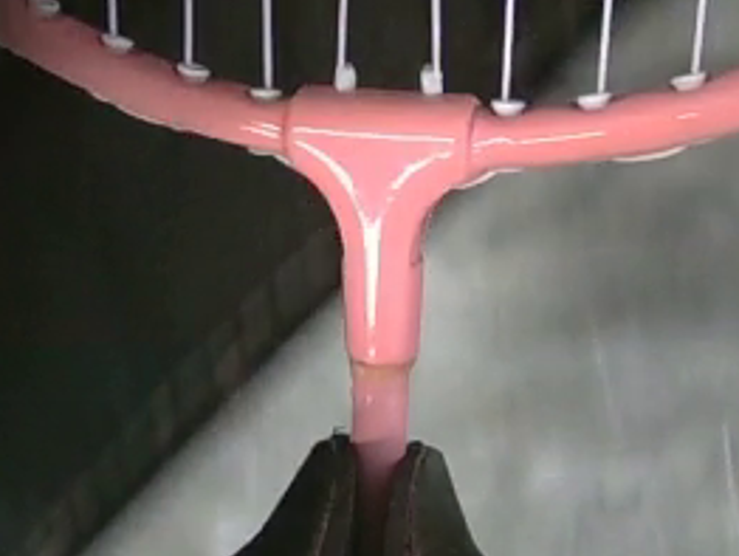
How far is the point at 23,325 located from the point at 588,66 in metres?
0.115

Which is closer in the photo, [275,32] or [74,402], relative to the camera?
[275,32]

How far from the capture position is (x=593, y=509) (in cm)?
21.0

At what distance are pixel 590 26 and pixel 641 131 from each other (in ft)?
0.224

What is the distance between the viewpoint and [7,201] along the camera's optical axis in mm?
205

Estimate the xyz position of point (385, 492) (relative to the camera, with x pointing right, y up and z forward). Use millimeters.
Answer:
(2, -25, 126)

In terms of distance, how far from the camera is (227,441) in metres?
0.217

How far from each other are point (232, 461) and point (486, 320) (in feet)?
0.193

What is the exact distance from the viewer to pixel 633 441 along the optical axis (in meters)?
0.204

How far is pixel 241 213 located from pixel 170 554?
0.077m

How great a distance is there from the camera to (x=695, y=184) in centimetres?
18.6

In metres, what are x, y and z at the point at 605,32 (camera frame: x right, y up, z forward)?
(0.038, 0.039, 0.178)

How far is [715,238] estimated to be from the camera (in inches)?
7.43

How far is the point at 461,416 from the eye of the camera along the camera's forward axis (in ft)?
0.680

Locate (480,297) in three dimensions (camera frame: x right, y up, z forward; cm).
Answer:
(2.0, -0.4, 19.9)

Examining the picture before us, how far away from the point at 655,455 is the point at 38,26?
133 mm

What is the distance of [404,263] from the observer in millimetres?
125

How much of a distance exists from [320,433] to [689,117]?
11.7 centimetres

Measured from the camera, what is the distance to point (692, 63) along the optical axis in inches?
7.08
